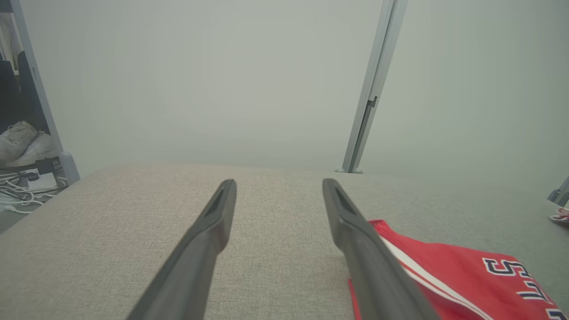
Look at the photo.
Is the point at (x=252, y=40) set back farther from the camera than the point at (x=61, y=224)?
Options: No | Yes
Yes
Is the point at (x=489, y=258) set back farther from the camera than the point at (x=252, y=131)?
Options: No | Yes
No
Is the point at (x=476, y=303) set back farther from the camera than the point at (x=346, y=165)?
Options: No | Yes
No
